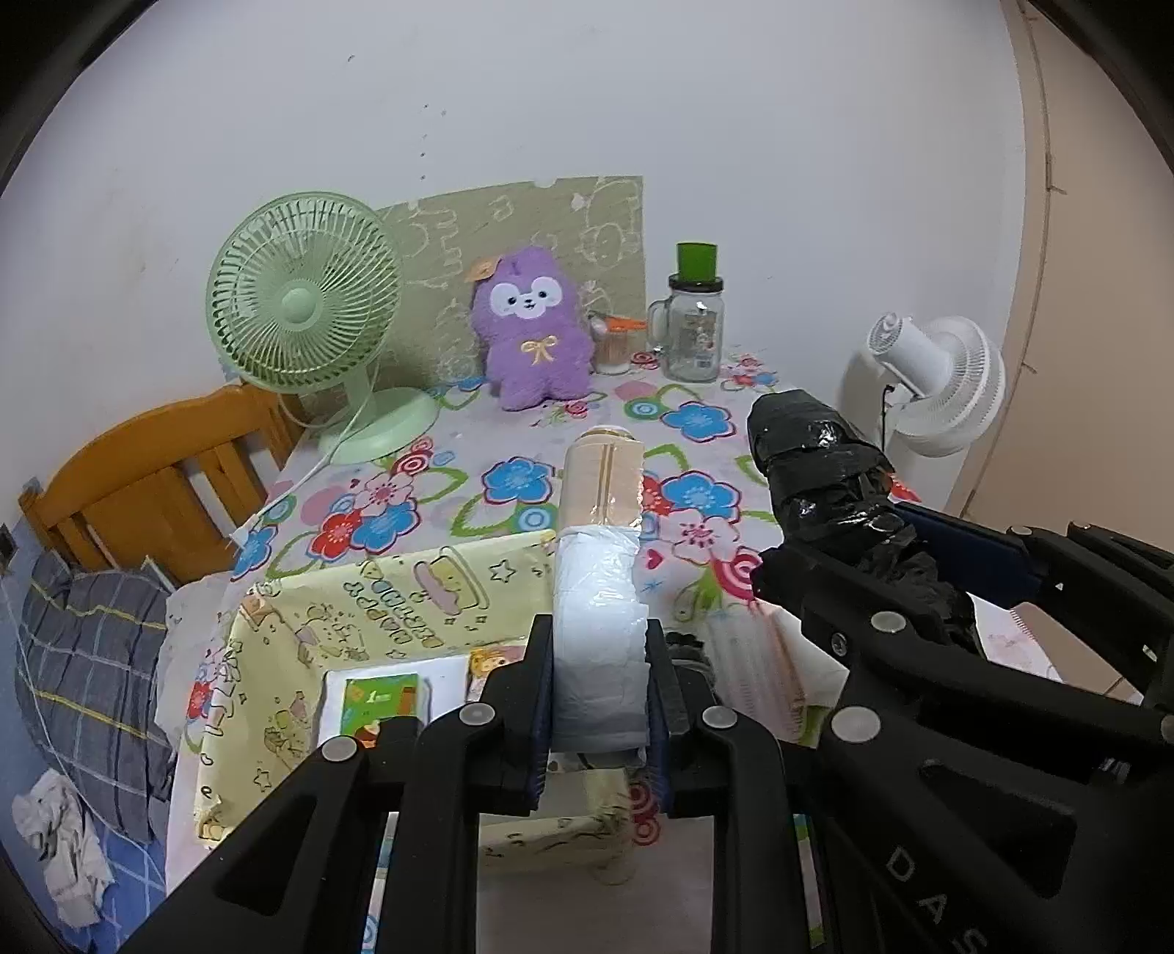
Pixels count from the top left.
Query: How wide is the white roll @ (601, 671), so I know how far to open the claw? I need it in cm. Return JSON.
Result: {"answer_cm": 2.1}
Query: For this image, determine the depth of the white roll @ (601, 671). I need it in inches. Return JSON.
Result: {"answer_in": 3.8}
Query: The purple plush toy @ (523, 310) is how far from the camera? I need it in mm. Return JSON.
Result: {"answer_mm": 512}
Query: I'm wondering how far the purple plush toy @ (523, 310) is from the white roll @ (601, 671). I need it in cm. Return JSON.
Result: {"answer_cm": 51.2}
